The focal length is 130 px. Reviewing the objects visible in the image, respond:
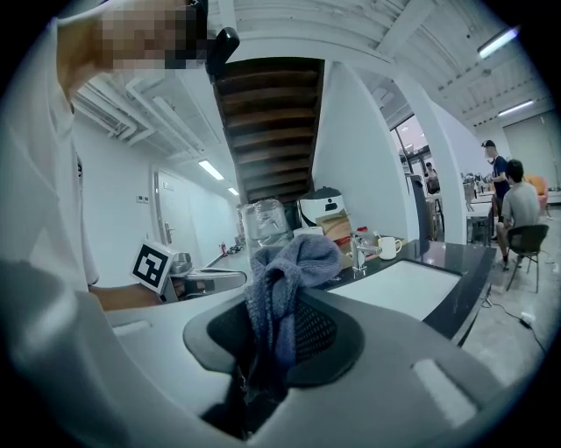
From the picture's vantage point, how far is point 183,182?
2375mm

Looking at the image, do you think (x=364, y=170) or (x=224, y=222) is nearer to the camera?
(x=364, y=170)

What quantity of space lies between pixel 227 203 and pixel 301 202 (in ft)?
10.550

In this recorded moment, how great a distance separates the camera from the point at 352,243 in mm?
526

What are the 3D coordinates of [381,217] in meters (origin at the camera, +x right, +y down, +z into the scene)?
(0.982, -0.029, 1.067)

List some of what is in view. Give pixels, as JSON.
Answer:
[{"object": "bunched blue-grey cloth", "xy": [285, 272]}]

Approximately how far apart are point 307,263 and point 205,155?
289.9 cm

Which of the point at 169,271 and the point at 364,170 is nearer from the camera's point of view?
the point at 169,271

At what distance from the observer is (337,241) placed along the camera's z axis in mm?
1216

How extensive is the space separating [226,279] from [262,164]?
2112 mm

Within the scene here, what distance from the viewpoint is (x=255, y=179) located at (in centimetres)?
227.5

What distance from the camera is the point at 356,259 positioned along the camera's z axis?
1.713ft

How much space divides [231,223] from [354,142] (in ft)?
13.931

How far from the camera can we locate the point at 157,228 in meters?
1.530

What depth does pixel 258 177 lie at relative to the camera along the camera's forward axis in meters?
2.266

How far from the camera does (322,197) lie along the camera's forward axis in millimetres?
1465

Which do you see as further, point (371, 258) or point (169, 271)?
point (371, 258)

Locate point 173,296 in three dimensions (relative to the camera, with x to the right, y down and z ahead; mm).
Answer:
(-166, 120, 160)
